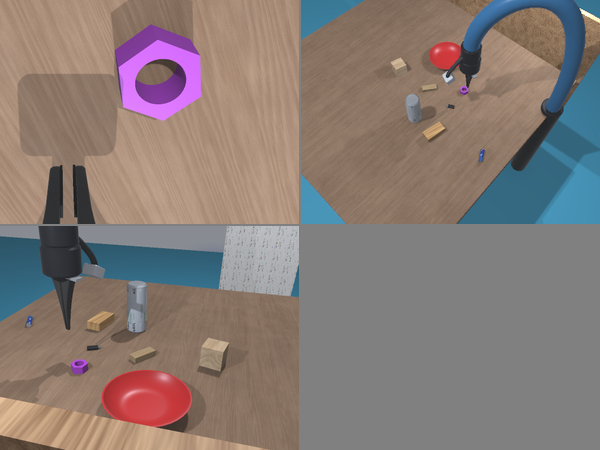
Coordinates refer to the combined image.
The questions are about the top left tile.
Input: gripper pushed 17 centimetres where it points... still short of the nut? Reply YES or NO.
Output: NO
Input: Relative to the gripper, is the nut on the left? Reply YES or NO.
Output: NO
